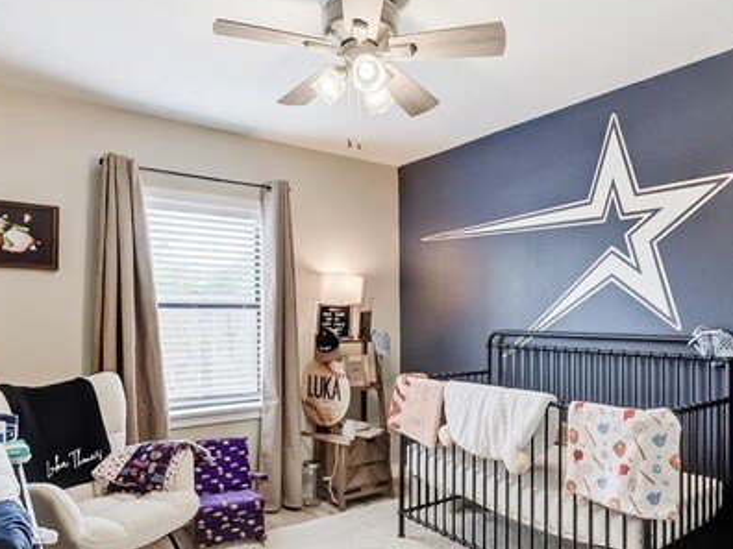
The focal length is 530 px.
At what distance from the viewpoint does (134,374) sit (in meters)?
2.94

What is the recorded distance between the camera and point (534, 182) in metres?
3.37

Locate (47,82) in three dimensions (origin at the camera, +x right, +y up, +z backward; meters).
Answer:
(-1.67, 1.00, -2.80)

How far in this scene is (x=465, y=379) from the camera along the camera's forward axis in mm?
3563

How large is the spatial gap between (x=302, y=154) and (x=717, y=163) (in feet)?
8.30

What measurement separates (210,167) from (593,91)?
7.65 ft

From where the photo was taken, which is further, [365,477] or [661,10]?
[365,477]

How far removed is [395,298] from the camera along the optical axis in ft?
14.2

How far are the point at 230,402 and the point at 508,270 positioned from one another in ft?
6.68

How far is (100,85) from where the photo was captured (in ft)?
9.36

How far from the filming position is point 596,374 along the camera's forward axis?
2.93 meters

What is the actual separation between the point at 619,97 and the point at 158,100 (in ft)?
8.33

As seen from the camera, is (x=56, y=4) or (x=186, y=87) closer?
(x=56, y=4)

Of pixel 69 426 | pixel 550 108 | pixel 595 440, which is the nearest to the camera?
pixel 595 440

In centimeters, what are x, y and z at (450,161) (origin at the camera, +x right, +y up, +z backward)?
(62, 82, -396)

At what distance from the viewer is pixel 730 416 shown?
2364 mm

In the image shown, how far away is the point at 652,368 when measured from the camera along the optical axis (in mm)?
2685

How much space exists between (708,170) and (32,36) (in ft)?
10.2

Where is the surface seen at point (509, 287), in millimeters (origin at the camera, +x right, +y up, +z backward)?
(938, -93, -3469)

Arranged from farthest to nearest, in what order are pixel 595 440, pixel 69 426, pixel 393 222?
pixel 393 222 → pixel 69 426 → pixel 595 440

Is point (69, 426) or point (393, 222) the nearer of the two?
point (69, 426)

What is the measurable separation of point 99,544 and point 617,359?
259 cm

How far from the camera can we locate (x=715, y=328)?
2.46 m
